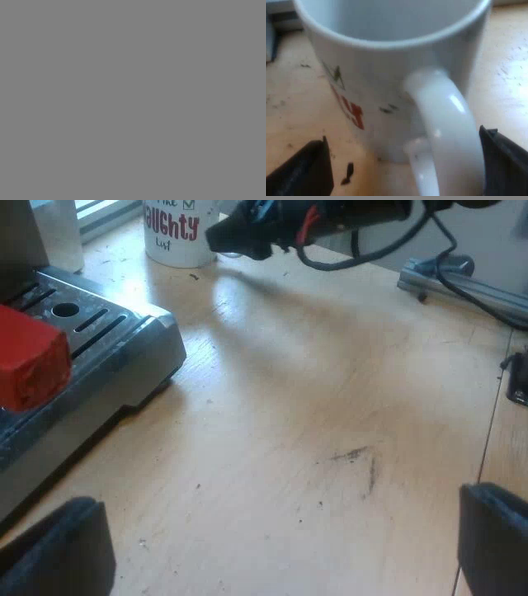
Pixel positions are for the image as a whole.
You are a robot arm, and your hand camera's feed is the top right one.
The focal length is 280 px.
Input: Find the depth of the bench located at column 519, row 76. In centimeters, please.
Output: 21.0 cm.
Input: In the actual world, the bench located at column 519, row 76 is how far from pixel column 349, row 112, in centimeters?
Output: 13.7 cm.
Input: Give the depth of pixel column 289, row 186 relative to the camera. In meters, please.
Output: 0.078 m.
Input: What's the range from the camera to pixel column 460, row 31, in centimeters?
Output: 10.3 cm.
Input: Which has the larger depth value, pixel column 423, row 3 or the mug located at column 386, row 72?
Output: Pixel column 423, row 3.
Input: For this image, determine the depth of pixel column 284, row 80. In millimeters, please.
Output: 219 mm.
